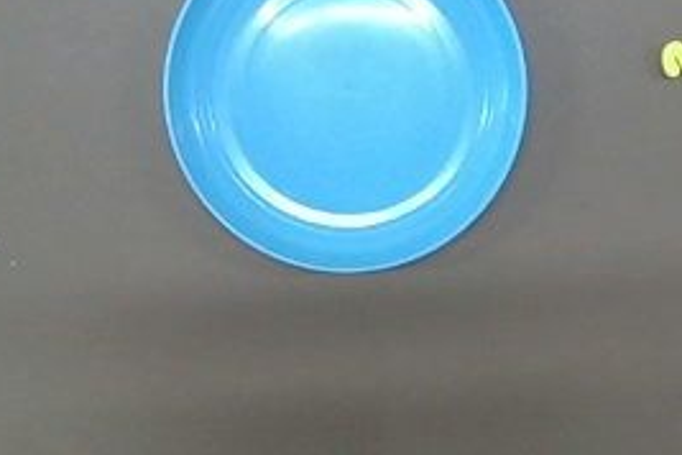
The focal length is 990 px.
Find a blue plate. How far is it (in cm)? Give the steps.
Pixel: (343, 62)
Endpoints: (164, 90), (524, 90)
Apparent size = 524 - 164 = 360 px
True size ≈ 19.7 cm
Distance from the camera = focal length · true size / apparent size = 990 · 19.7 / 360 = 54.2 cm
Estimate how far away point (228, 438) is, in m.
0.583
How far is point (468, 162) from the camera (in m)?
0.556
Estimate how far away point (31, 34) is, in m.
0.556
